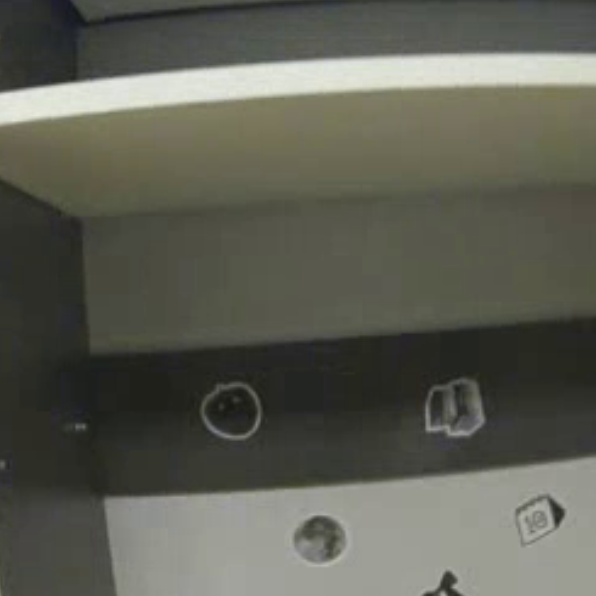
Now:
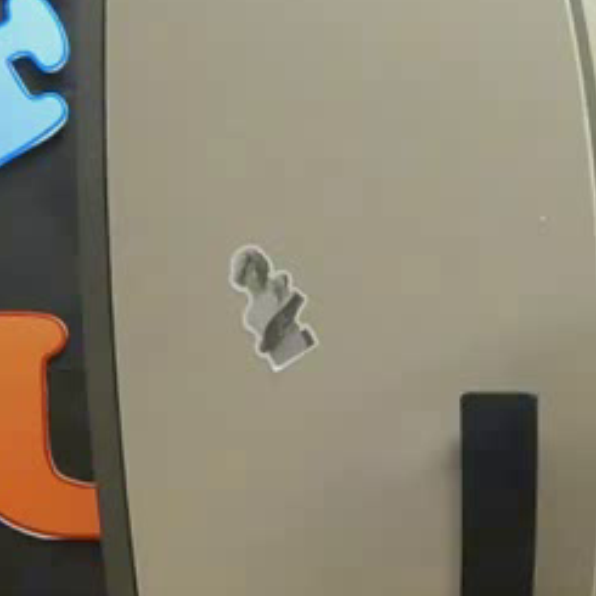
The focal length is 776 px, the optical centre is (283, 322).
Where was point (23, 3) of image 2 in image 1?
out of view
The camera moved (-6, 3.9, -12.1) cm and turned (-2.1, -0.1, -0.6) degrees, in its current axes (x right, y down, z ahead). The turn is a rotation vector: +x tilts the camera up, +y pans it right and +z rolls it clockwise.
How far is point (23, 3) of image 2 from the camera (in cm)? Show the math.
Same point in image 1: out of view, so can't triangulate
Depth ≈ 85.3 cm
